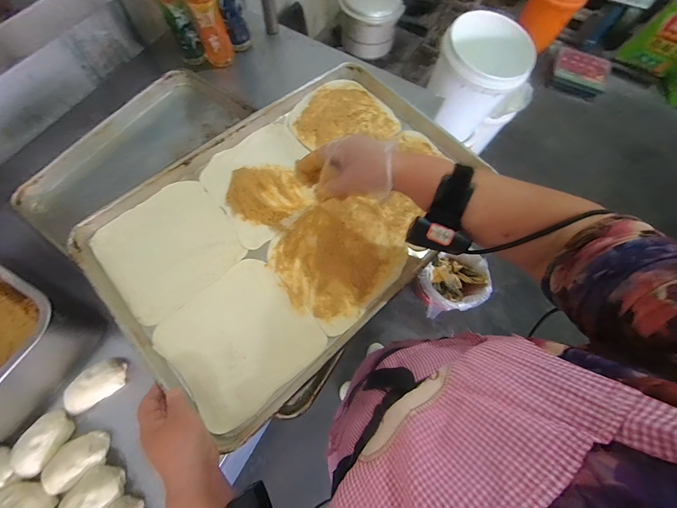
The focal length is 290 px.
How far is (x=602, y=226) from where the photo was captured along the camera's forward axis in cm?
26.3

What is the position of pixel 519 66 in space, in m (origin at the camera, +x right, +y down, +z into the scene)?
(0.640, -0.663, 1.011)

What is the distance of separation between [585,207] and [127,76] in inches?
42.73

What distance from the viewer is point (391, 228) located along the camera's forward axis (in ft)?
1.562

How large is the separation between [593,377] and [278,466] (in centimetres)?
120.6

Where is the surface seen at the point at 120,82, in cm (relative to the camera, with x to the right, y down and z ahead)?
(-61.0, -47.8, 79.9)

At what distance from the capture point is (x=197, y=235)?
0.463 m

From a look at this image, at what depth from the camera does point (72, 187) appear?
0.529 meters

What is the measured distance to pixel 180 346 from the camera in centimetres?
40.1

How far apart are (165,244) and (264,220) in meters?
0.161

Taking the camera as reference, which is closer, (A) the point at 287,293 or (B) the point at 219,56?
(A) the point at 287,293

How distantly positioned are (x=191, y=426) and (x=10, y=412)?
0.380 meters

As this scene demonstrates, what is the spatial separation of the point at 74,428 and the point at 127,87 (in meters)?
0.851

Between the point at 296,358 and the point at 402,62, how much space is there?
159.6 centimetres

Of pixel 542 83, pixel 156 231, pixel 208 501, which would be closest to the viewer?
pixel 208 501

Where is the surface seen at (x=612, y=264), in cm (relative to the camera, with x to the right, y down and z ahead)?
(22.8, 0.9, 23.8)

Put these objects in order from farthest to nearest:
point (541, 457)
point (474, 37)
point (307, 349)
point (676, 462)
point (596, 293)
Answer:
point (474, 37)
point (307, 349)
point (596, 293)
point (541, 457)
point (676, 462)

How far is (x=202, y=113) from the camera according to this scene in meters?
0.597

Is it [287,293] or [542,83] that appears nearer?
[287,293]

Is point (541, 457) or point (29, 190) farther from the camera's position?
point (29, 190)

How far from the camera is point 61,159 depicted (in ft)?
1.671

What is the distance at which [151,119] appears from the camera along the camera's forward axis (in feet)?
1.848

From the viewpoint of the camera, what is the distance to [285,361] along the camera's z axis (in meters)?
0.407
